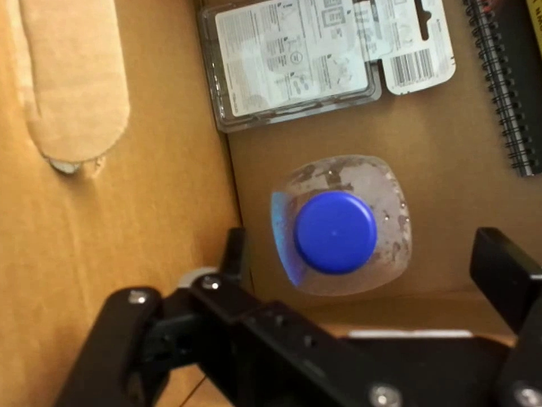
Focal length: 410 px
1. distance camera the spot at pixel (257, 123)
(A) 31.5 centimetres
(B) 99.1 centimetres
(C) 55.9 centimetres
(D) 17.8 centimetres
(A) 31.5 centimetres
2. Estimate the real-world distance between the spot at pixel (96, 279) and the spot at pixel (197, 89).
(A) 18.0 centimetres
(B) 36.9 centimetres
(A) 18.0 centimetres
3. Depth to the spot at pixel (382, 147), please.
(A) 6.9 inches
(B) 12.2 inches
(B) 12.2 inches
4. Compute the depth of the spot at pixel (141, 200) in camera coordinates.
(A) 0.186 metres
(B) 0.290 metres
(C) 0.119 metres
(A) 0.186 metres
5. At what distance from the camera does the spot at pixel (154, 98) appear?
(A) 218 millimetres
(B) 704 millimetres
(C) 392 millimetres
(A) 218 millimetres
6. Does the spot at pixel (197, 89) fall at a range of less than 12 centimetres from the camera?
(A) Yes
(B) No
(B) No
